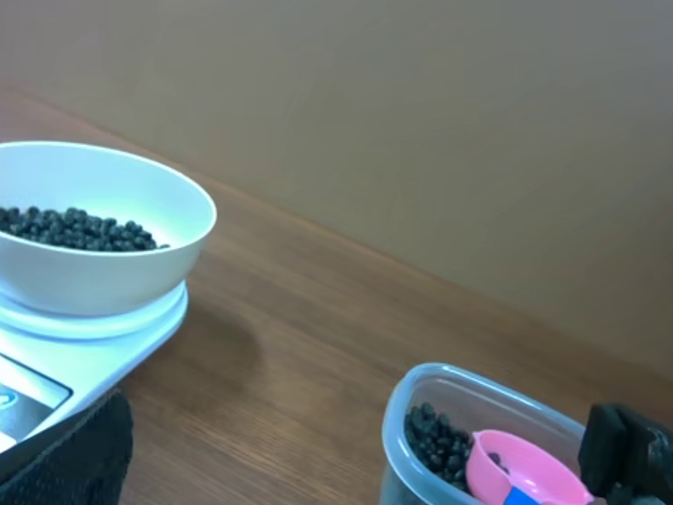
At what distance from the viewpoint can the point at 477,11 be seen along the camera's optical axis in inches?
20.60

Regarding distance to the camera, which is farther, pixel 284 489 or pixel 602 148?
pixel 602 148

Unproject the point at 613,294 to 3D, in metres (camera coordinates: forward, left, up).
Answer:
(0.584, -0.351, -0.053)

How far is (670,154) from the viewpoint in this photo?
20.15 inches

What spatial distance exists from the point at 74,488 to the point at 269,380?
30.9 cm

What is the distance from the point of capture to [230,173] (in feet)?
2.258

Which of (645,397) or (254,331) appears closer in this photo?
(254,331)

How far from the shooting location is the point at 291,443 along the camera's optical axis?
0.336 meters

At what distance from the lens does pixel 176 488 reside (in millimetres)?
286

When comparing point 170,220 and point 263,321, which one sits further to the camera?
point 263,321

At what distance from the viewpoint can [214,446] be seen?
0.317 m

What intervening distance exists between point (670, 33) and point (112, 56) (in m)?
0.694

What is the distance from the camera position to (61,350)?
31.5 centimetres

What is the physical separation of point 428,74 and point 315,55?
0.144 meters

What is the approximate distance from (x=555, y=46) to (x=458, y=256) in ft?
0.896

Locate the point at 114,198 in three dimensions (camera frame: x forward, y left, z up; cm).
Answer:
(42.0, 18.9, 4.6)

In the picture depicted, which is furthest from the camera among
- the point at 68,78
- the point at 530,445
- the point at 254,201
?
the point at 68,78

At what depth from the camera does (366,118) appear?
1.979 ft

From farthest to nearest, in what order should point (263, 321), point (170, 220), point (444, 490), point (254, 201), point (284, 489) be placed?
point (254, 201), point (263, 321), point (170, 220), point (284, 489), point (444, 490)

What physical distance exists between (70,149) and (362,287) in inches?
12.51

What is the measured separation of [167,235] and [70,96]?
44.9cm

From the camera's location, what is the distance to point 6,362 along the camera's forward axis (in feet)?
0.977

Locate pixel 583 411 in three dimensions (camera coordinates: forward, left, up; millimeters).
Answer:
(478, -256, -164)
